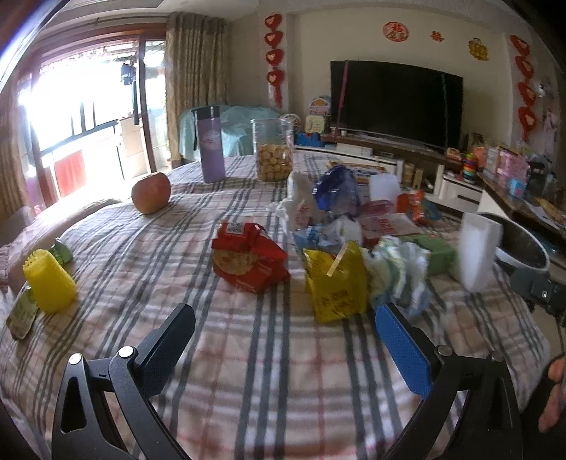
Prompt: Tell me the distance from the viewpoint to pixel 174,128. Roughly is fine.
Response: Relative to the camera, pixel 174,128 sits at a depth of 193 cm.

Prompt: I need to know: is pixel 431,329 over 8 cm from the camera?
Response: Yep

Prompt: Kindly provide the distance between pixel 136,269 and pixel 358,234. Roughly is fine.
Response: Pixel 136,269 and pixel 358,234 are 28 cm apart.

Prompt: Depth of pixel 358,234 from the viewer? Roughly is fine.
Response: The camera is separated from pixel 358,234 by 22 cm.

Prompt: When you look at this picture and think about how far things are from the camera, which would you say is nearer, pixel 371,177 or pixel 412,81?
Response: Comparing pixel 371,177 with pixel 412,81, the nearer to the camera is pixel 371,177.

Prompt: From the camera's point of view, is pixel 451,172 more than 300 cm away?
Response: Nope

Prompt: Could you estimate how far pixel 136,269 is from the camera? Roughly is fine.
Response: Pixel 136,269 sits 24 cm from the camera.

